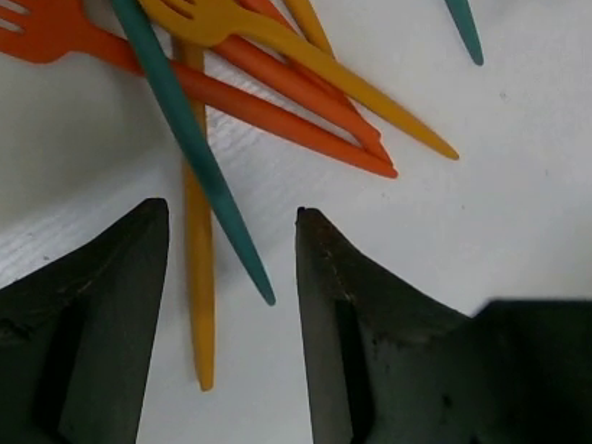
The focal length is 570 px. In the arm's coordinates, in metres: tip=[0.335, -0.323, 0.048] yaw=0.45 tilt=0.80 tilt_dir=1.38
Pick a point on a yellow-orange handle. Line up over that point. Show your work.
Yellow-orange handle: at (199, 278)
Going straight down, the gripper lands at: (179, 182)
Gap right in the image ≈ 0.006 m
Gap up in the image ≈ -0.035 m
Image right, in the arm's axes = (cos(yaw), sin(yaw)) = (cos(0.45), sin(0.45)) = (0.900, 0.435)
Image up, in the arm's axes = (-sin(yaw), cos(yaw)) = (-0.435, 0.900)
Move = gap right * image right + gap up * image up = 0.006 * (0.900, 0.435) + (-0.035) * (-0.435, 0.900) = (0.021, -0.029) m
New position = tip + move = (0.335, -0.323) + (0.021, -0.029) = (0.356, -0.352) m
Distance to move = sqrt(0.021^2 + (-0.029)^2) = 0.036 m
Lined up already (within 0.02 m)? 0.036 >= 0.02, so no
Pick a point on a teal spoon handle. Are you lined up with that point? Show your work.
Teal spoon handle: at (173, 110)
Going straight down, the gripper lands at: (179, 182)
Gap right in the image ≈ -0.007 m
Gap up in the image ≈ 0.025 m
Image right, in the arm's axes = (cos(yaw), sin(yaw)) = (cos(0.45), sin(0.45)) = (0.900, 0.435)
Image up, in the arm's axes = (-sin(yaw), cos(yaw)) = (-0.435, 0.900)
Move = gap right * image right + gap up * image up = -0.007 * (0.900, 0.435) + 0.025 * (-0.435, 0.900) = (-0.017, 0.019) m
New position = tip + move = (0.335, -0.323) + (-0.017, 0.019) = (0.318, -0.304) m
Distance to move = sqrt((-0.017)^2 + 0.019^2) = 0.025 m
Lined up (within 0.02 m)? 0.025 >= 0.02, so no
